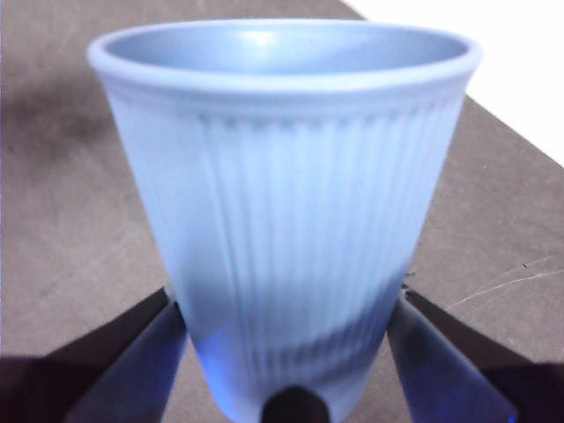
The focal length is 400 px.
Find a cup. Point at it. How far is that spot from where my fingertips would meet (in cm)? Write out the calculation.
Where the fingertips would meet: pixel (288, 286), depth ≈ 13.4 cm
Cup: pixel (287, 203), depth ≈ 6.3 cm
Ahead = object depth - fingertip depth = 6.3 - 13.4 = -7.1 cm
Right of the fingertips ≈ 0.0 cm
Down from the fingertips ≈ -2.7 cm
Distance = √(ahead² + right² + down²) = √((-7.1)² + 0.0² + (-2.7)²) = 7.6 cm
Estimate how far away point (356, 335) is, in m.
0.09
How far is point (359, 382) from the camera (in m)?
0.07
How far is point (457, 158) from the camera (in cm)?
62.2
